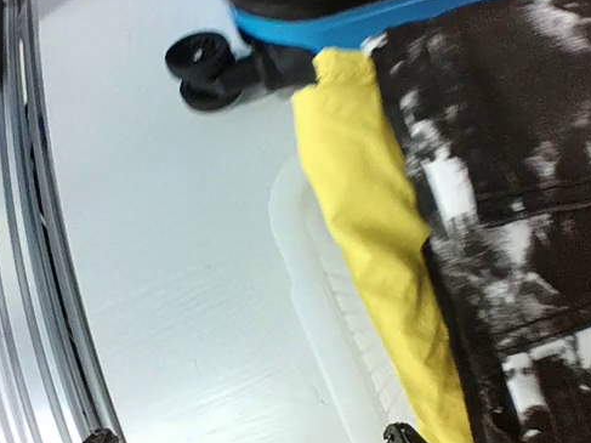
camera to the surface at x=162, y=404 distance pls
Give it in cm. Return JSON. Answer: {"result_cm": 27.1}
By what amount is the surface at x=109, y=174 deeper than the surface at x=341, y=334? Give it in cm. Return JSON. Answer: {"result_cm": 6.3}
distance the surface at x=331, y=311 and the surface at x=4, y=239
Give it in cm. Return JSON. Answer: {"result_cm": 29.7}
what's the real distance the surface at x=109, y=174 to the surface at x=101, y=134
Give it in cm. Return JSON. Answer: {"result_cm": 4.7}
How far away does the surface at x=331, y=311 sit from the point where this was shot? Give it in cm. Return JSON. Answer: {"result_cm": 28.0}
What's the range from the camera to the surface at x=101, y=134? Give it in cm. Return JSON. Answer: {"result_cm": 35.1}
